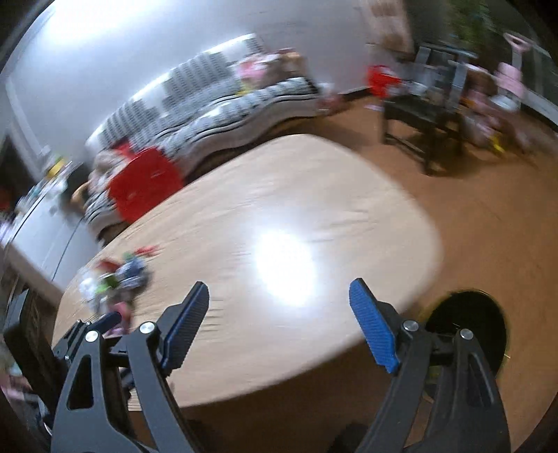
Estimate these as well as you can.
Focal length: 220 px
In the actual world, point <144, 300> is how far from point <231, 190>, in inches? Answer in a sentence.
The segment joining point <144, 300> and point <231, 190> has a length of 11.8 in.

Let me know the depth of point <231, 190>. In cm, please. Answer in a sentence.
The z-distance from the camera to point <231, 190> is 46.5 cm.

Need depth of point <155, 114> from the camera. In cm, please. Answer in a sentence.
Point <155, 114> has a depth from the camera of 120.8 cm.

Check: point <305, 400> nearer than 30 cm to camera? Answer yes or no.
no

